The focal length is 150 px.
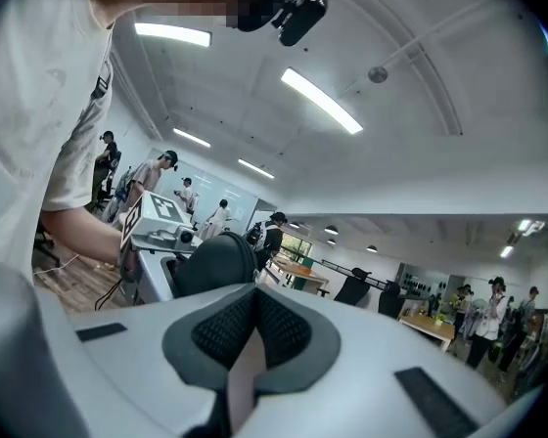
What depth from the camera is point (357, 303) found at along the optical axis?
6.479 ft

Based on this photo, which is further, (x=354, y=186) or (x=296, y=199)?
(x=296, y=199)

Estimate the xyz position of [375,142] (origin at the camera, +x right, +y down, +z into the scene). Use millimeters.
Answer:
(2053, -1486, 2453)

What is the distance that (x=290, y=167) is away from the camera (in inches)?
200.48

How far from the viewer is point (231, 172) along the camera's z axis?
16.369 feet

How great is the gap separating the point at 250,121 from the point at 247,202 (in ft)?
9.106

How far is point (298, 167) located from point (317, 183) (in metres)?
1.333

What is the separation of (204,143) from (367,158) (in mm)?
4919

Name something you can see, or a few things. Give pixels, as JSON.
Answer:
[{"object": "case", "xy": [214, 258]}]

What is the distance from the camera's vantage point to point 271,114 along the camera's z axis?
291.4 centimetres

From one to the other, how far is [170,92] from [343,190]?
483.6 cm

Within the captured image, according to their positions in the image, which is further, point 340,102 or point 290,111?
point 290,111

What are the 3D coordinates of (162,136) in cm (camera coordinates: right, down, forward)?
(-379.8, -285.5, 381.8)

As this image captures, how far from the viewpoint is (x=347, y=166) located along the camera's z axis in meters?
3.050

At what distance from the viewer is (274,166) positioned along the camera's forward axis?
5317 millimetres

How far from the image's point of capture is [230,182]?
498.3cm

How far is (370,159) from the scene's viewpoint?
2.532 meters

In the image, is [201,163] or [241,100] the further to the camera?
[201,163]
